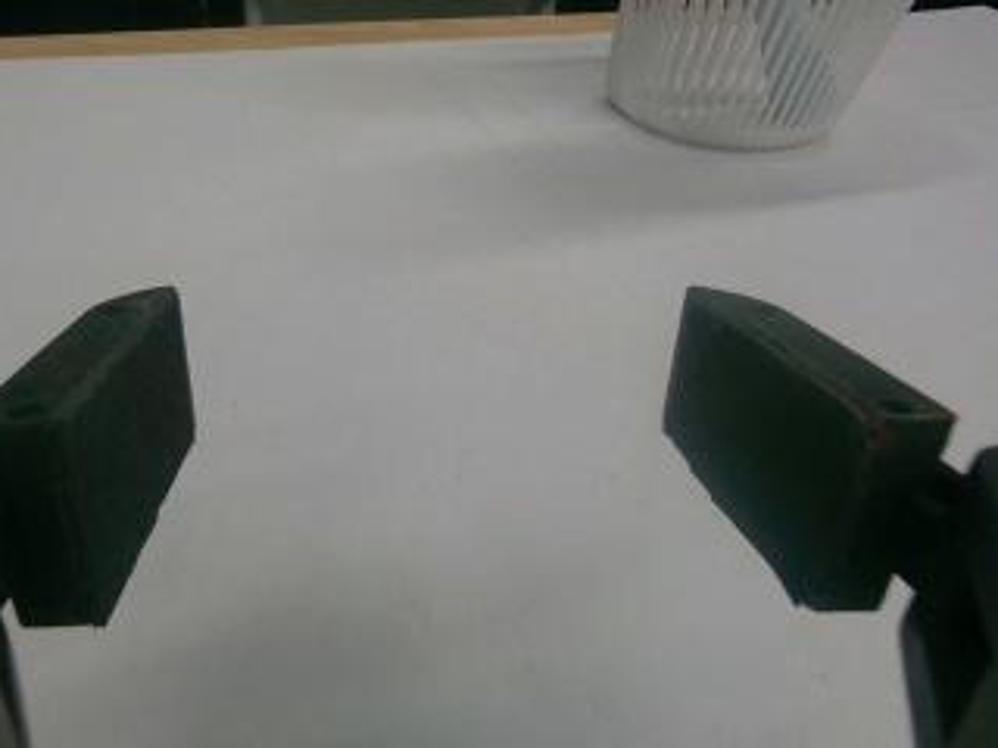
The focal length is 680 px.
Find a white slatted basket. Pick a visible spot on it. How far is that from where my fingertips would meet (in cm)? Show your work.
Where the fingertips would meet: pixel (429, 345), depth ≈ 10.8 cm
White slatted basket: pixel (753, 70), depth ≈ 30.4 cm
Forward = object depth - fingertip depth = 30.4 - 10.8 = 19.6 cm
Right of the fingertips ≈ 15.5 cm
Down from the fingertips ≈ -13.3 cm
Distance = sqrt(forward^2 + right^2 + down^2) = sqrt(19.6^2 + 15.5^2 + (-13.3)^2) = 28.3 cm
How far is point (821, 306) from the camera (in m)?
0.246
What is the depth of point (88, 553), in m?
0.075
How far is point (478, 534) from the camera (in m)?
0.164
